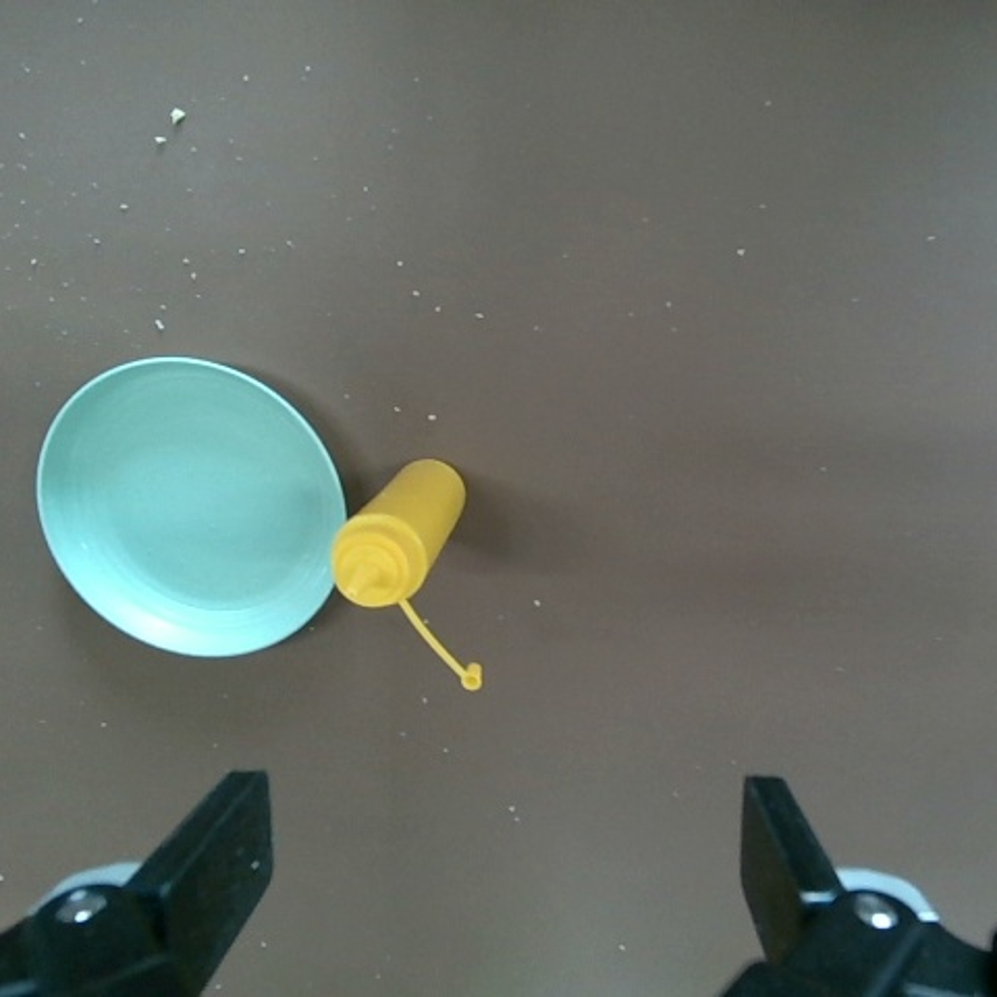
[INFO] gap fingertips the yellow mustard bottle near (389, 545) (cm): 23.4
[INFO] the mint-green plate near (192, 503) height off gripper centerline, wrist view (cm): up by 1.6
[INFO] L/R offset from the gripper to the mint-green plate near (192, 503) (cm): left by 23.4
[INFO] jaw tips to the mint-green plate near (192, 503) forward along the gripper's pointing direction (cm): 37.1
